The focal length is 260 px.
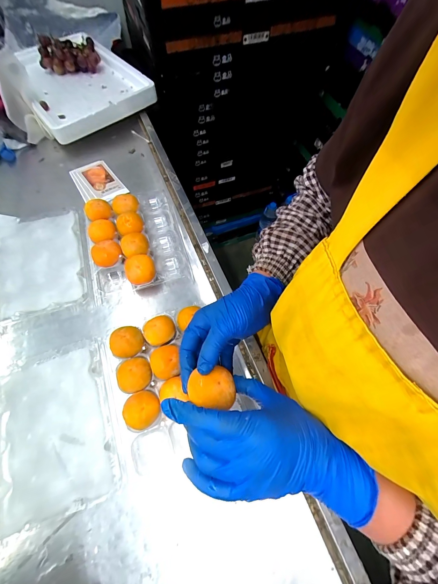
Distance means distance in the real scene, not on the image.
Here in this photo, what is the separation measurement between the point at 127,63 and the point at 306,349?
798mm

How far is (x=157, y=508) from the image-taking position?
345 millimetres

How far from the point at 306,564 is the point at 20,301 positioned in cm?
57.5

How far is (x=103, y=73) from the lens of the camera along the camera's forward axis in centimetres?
65.6

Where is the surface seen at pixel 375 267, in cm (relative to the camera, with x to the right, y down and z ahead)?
(9.3, -1.5, 15.3)

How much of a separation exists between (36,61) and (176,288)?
71.7cm

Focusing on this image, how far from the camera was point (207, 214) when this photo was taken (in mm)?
1243

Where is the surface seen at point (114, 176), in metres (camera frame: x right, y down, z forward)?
(-0.235, -0.260, 0.580)

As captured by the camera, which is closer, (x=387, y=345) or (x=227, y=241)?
(x=387, y=345)

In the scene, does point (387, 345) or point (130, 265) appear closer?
point (387, 345)

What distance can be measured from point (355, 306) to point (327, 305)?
21 mm

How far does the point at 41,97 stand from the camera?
0.615 metres

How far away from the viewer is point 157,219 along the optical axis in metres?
0.537

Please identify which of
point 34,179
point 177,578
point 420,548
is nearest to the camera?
point 420,548

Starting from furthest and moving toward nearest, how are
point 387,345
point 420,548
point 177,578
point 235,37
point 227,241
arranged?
point 227,241
point 235,37
point 177,578
point 420,548
point 387,345

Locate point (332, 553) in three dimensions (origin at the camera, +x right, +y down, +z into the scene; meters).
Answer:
(0.144, 0.333, 0.327)

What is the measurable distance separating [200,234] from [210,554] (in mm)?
482

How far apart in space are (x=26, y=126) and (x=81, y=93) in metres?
0.151

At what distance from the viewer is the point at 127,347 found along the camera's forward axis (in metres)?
0.390

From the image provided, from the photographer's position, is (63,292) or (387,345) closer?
(387,345)

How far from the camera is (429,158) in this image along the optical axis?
0.490ft

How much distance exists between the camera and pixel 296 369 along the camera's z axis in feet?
0.699

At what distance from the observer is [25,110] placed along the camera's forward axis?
569mm
